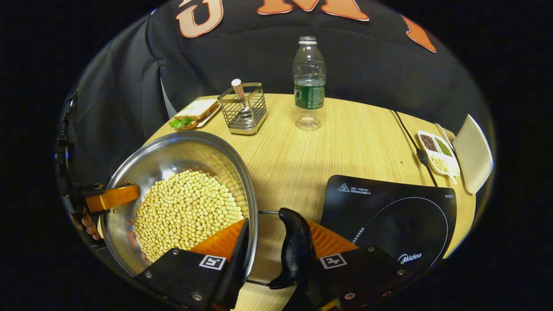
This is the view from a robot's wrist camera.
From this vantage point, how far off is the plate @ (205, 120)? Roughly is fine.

~402 millimetres

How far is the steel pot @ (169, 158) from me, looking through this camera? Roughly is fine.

~199 millimetres

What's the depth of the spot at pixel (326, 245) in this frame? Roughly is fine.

~81 millimetres

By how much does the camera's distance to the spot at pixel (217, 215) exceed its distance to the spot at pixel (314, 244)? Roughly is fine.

~83 millimetres

